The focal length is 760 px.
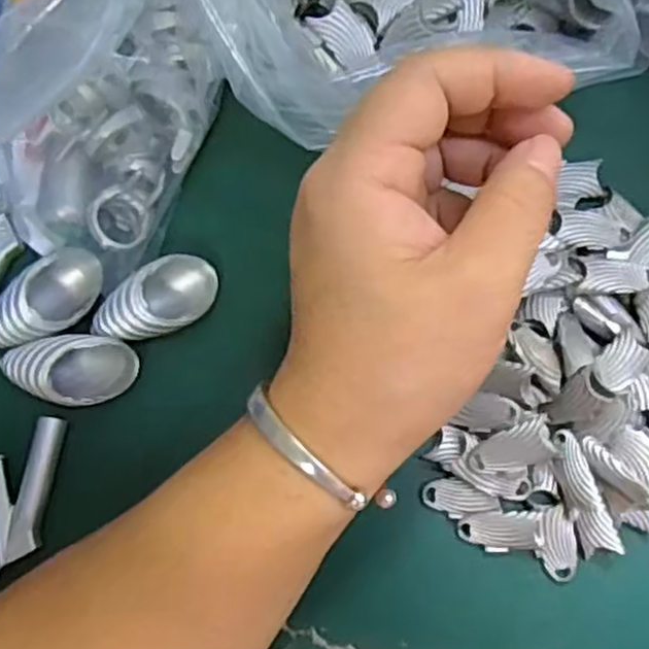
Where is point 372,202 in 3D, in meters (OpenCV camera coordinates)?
(0.012, -0.030, 0.191)

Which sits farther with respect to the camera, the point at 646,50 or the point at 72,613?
the point at 646,50

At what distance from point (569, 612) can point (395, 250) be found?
0.163 meters

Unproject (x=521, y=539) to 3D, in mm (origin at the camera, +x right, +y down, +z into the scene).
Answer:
(71, 77, 266)

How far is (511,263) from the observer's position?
0.636 feet

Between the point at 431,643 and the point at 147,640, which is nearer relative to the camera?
the point at 147,640

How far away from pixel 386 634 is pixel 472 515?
0.178ft

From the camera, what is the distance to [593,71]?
10.41 inches

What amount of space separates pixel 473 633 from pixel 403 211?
165 mm

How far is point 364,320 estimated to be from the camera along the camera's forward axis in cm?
18.9

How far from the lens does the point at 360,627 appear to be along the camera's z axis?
0.893 ft

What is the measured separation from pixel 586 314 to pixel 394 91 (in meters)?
0.127

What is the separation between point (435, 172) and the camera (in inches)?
9.32

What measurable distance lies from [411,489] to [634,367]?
0.092m

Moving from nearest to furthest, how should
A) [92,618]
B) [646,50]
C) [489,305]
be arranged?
[489,305]
[92,618]
[646,50]

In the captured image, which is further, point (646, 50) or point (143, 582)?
point (646, 50)

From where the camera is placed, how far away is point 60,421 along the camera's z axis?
27.9 centimetres

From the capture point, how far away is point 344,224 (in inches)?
7.55

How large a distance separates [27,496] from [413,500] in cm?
14.2

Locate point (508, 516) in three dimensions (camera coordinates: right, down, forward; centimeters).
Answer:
(6.7, 7.0, 26.9)

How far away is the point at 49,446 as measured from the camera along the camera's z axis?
27.7 cm

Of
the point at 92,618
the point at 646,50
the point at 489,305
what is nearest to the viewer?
the point at 489,305

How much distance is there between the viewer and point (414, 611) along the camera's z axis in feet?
0.898
